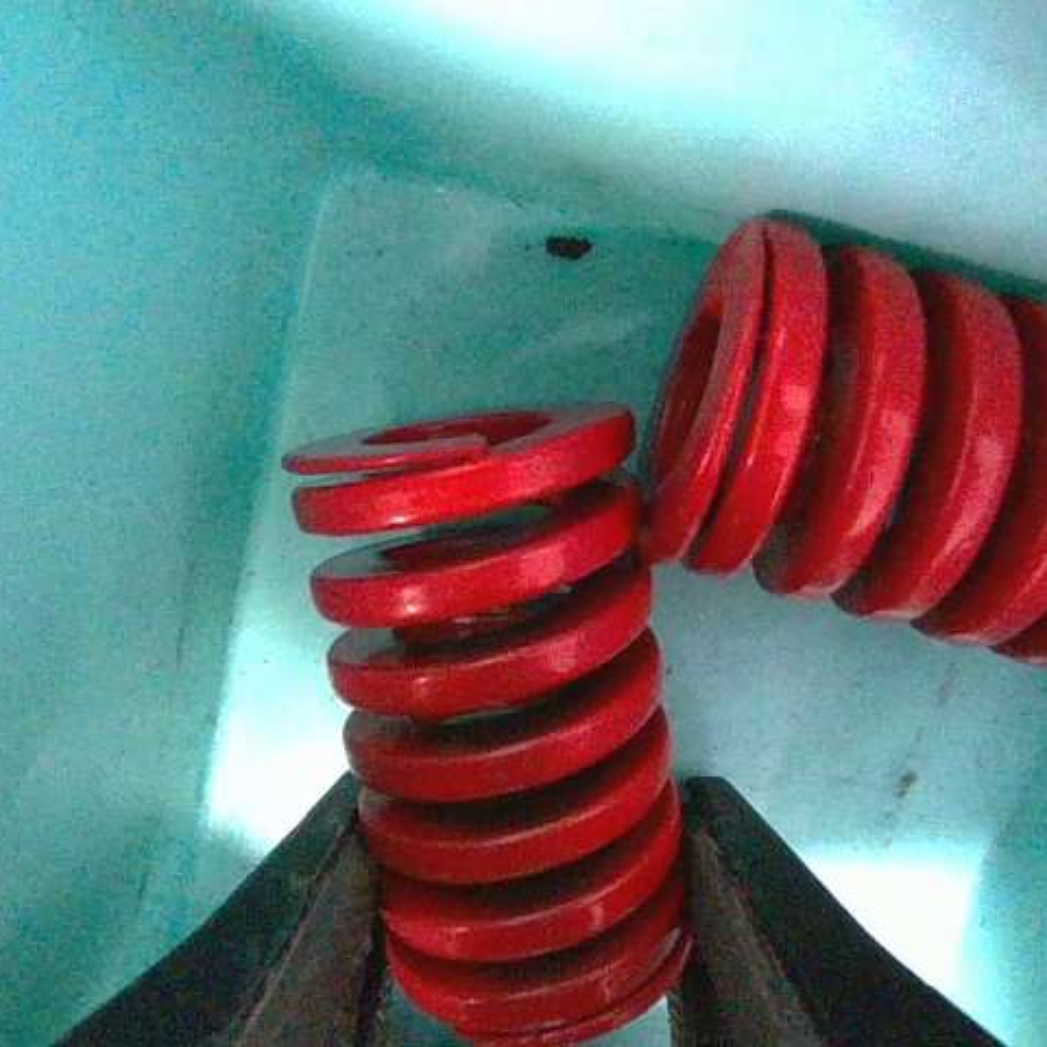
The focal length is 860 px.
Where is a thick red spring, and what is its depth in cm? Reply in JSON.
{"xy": [956, 459], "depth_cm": 6.2}
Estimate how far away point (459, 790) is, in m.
0.066
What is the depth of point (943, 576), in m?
0.065
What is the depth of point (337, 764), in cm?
10.1
